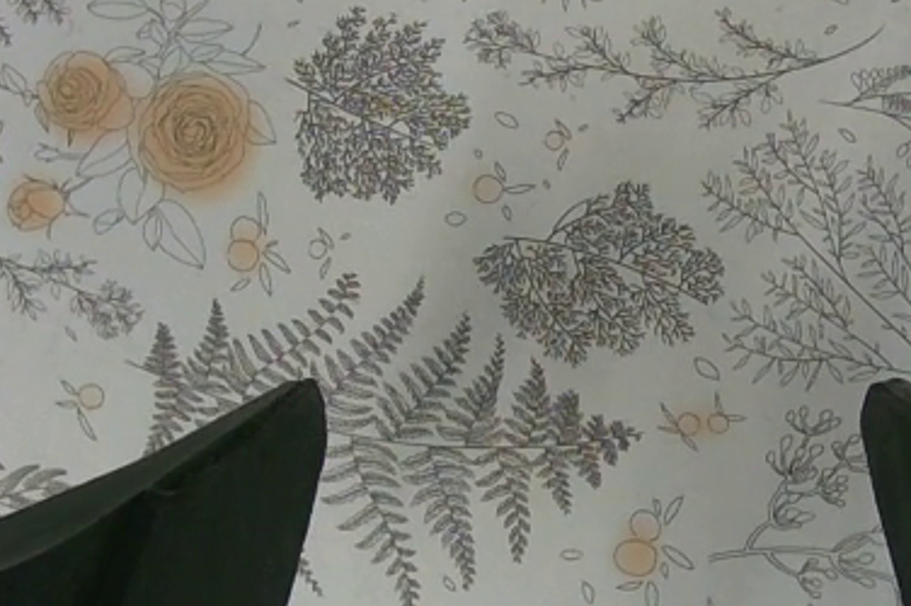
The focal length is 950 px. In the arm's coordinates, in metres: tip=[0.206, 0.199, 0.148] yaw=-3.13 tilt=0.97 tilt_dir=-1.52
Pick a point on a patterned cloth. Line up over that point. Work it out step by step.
Patterned cloth: at (587, 78)
Where the gripper would land: (634, 385)
Gap right in the image ~ -0.014 m
Gap up in the image ~ 0.096 m
Image right, in the arm's axes = (cos(yaw), sin(yaw)) = (cos(-3.13), sin(-3.13)) = (-1.000, -0.012)
Image up, in the arm's axes = (-sin(yaw), cos(yaw)) = (0.012, -1.000)
Move = gap right * image right + gap up * image up = -0.014 * (-1.000, -0.012) + 0.096 * (0.012, -1.000) = (0.015, -0.096) m
Goal = tip + move = (0.206, 0.199) + (0.015, -0.096) = (0.221, 0.103) m
Length of the move = sqrt(0.015**2 + (-0.096)**2) = 0.097 m
Already lined up (within 0.02 m)? 0.097 >= 0.02, so no
